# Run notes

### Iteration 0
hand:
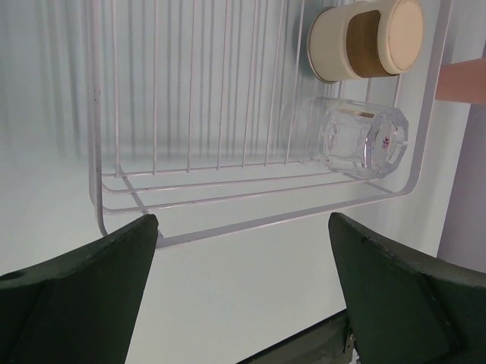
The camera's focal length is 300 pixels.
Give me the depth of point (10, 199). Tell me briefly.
About 20.4 centimetres from the camera.

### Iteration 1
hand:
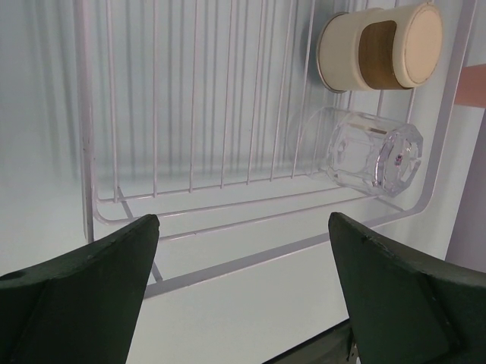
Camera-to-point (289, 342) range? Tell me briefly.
Around 41.7 centimetres.
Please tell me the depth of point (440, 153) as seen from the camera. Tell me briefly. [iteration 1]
Around 28.3 centimetres.
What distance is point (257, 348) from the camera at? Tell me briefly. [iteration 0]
Somewhere near 39.5 centimetres.
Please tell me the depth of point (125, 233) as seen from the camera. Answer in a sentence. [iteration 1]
I'd say 11.5 centimetres.
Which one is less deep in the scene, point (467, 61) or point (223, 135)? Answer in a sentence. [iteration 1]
The nearer one is point (223, 135).
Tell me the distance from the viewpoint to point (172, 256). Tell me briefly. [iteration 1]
27.5 centimetres, roughly.
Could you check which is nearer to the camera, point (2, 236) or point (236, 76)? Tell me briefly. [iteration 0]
Point (2, 236).
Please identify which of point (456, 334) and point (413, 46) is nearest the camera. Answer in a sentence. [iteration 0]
The closer one is point (456, 334).
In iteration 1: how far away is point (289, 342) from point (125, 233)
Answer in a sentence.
The distance is about 38.1 centimetres.
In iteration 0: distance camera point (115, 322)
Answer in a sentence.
The depth is 10.4 centimetres.
